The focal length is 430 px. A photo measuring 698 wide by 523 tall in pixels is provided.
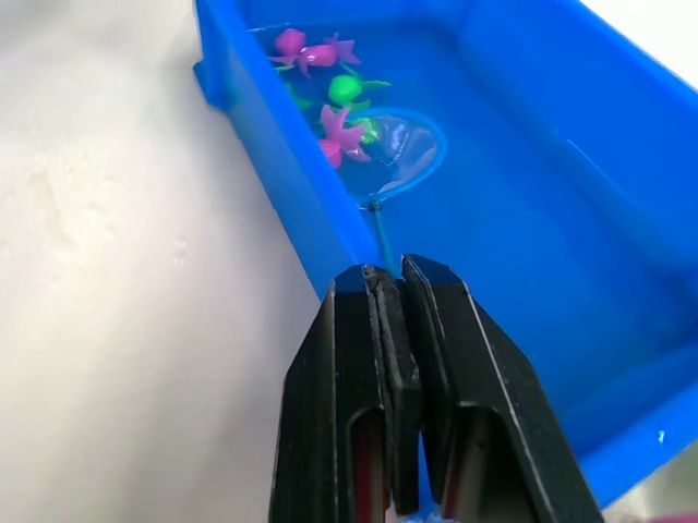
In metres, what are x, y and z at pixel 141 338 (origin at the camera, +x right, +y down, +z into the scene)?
(-0.090, 0.034, 0.184)

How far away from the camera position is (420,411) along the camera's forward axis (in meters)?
0.062

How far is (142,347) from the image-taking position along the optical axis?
18.2 centimetres

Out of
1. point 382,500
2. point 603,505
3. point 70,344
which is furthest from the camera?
point 70,344

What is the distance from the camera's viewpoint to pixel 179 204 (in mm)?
222

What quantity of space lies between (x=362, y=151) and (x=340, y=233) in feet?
0.349

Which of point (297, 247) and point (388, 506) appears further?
point (297, 247)

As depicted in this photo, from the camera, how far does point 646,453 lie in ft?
0.353

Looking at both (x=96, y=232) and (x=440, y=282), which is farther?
(x=96, y=232)

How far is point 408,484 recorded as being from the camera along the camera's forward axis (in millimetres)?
66

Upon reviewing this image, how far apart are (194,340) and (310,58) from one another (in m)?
0.163

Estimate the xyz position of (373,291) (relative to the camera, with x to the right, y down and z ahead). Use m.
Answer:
(0.005, 0.006, 0.078)

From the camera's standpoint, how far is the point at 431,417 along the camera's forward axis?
0.062m

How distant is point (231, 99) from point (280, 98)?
0.079 meters

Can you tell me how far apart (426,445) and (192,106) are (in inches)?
9.65

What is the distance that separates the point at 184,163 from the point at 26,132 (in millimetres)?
87

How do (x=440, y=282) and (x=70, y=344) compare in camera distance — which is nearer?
(x=440, y=282)

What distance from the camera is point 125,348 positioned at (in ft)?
0.593

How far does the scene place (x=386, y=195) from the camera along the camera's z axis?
0.675ft

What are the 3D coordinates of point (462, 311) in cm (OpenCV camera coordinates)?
(1.8, 0.8, 6.8)

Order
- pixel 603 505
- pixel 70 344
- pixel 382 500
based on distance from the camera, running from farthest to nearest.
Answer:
pixel 70 344 → pixel 603 505 → pixel 382 500

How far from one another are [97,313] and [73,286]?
0.72 inches

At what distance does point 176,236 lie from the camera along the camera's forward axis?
212 mm
